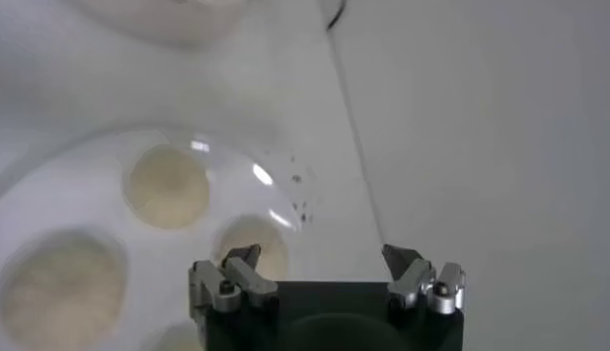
[request] Which object, the spot at pixel (376,47) or the spot at pixel (148,137), has more distance to the camera? Tell me briefly.
[reply] The spot at pixel (376,47) is farther.
[request] Which object, the spot at pixel (29,97) or the spot at pixel (167,115), has more distance to the camera? Tell me briefly.
[reply] The spot at pixel (167,115) is farther.
[request] Which object, the spot at pixel (606,133) or the spot at pixel (484,150), has more distance to the camera? Tell me briefly.
[reply] The spot at pixel (484,150) is farther.
[request] Taking depth into account, what's the distance between the spot at pixel (606,133) and the spot at pixel (484,150)? Tell me briefly.
[reply] ~0.11 metres
